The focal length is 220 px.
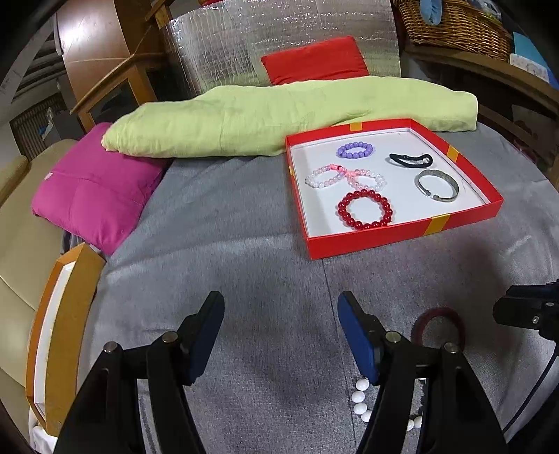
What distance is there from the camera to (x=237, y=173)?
0.36 m

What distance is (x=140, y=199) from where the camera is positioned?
37.3 cm

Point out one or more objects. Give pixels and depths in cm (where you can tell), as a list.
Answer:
- red tray (400,236): 18.6 cm
- silver bangle (436,185)
- magenta pillow (94,196)
- light green cushion (280,119): 34.6 cm
- black hair tie (410,160)
- purple bead bracelet (354,151)

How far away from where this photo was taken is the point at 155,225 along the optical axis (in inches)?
12.59

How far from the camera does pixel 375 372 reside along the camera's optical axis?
0.208ft

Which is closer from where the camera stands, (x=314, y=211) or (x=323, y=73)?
(x=314, y=211)

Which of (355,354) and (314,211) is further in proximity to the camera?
(314,211)

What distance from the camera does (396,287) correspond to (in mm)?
165

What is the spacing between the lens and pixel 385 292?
166 millimetres

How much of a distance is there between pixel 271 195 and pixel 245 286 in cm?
14.5

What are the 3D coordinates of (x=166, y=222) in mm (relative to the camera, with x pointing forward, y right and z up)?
(317, -185, 28)

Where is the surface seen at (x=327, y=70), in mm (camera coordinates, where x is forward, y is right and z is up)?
(631, 188, 663)

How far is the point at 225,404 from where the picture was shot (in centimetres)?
13.2

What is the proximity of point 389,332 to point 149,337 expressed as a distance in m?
0.23

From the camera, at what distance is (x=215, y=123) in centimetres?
33.6

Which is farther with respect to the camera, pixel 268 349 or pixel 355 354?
pixel 268 349

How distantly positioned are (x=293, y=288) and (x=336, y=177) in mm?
164

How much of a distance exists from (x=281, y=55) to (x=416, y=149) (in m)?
0.72
